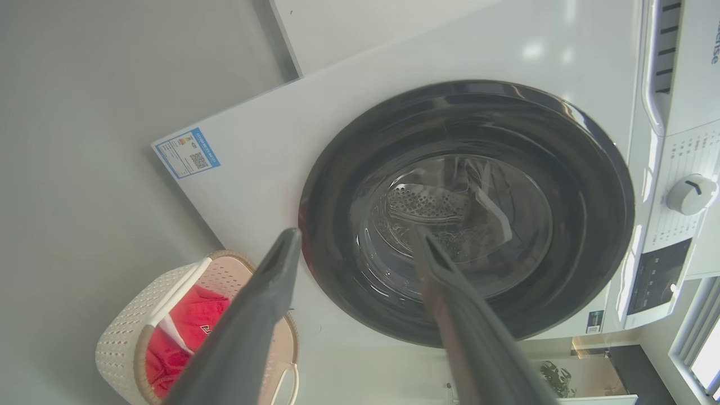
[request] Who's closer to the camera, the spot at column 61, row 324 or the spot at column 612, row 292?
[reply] the spot at column 61, row 324
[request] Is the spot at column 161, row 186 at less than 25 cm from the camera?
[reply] no
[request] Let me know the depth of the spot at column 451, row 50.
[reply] 32.6 cm
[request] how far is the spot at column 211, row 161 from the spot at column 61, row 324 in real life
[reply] 30.8 cm
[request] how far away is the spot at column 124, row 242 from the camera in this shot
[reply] 44.5 cm
